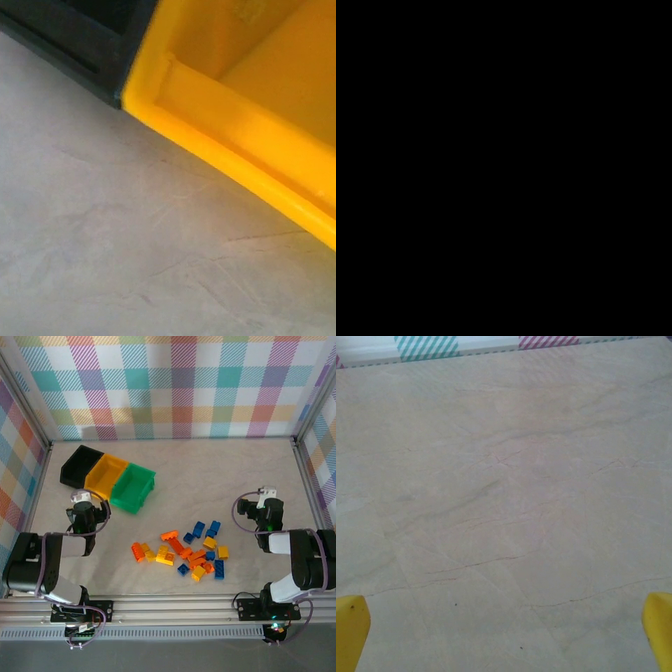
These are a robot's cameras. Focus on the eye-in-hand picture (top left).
In the gripper's camera frame, the direction toward the yellow bin located at <335, 68> is up.
The off-center distance of the yellow bin located at <335, 68> from the gripper centerline is 8.6cm to the right.
In the pointing direction, the distance still to close between the jaws and the yellow bin located at <335, 68> is 14.5cm.
